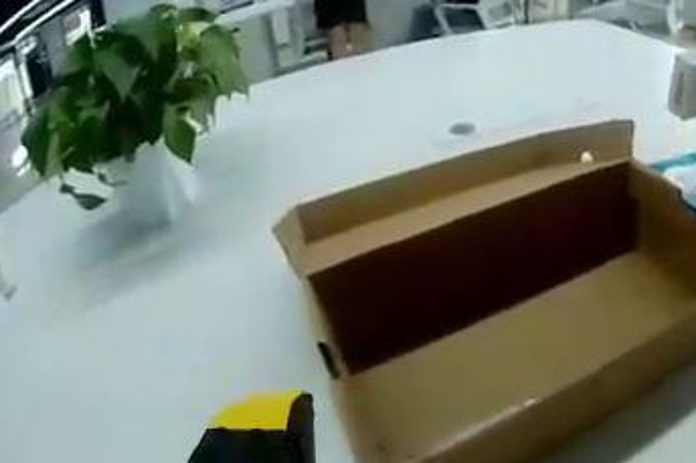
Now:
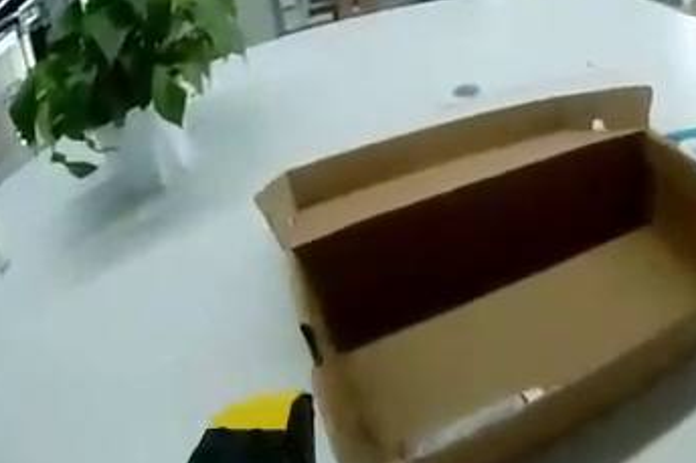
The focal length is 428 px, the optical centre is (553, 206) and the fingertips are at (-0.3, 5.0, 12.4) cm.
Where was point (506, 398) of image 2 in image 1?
[507, 408]
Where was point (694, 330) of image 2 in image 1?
[679, 342]
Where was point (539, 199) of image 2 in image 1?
[532, 227]
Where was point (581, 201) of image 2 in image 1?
[571, 228]
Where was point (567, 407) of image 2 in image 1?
[562, 409]
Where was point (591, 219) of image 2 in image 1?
[580, 245]
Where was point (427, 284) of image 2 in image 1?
[432, 307]
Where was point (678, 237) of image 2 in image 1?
[662, 258]
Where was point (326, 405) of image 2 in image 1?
[343, 417]
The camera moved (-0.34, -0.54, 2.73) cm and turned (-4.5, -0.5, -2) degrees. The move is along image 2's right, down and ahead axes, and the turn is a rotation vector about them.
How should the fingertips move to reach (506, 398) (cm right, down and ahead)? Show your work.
Same point in image 1: (507, 408)
Lens distortion: too large to triangulate
Estimated depth ≈ 25.6 cm
Right of the camera ≈ -3.1 cm
Down from the camera ≈ 12.4 cm
Offset = (right, down, depth) − fingertips = (-3.1, 12.4, 25.6) − (-0.3, 5.0, 12.4) = (-2.8, 7.4, 13.2) cm
If I closed now, would that point be between the fingertips? no
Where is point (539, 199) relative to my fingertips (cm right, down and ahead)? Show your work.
Same point in image 1: (532, 227)
Lens distortion: small
Corrected for the turn = (532, 227) rotated by (4.5, 0.5, 2) degrees = (536, 193)
Parallax in y = 193 − 199 = -6 px, too small to triangulate
Estimated depth ≈ 32.4 cm
Right of the camera = (x − centre x) × depth / focal length = (539 − 553) × 32.4 / 428 = -1.1 cm
Down from the camera = (y − centre y) × depth / focal length = (199 − 206) × 32.4 / 428 = -0.5 cm
Offset = (right, down, depth) − fingertips = (-1.1, -0.5, 32.4) − (-0.3, 5.0, 12.4) = (-0.8, -5.5, 20.0) cm
If I closed now, would that point be between the fingertips? no
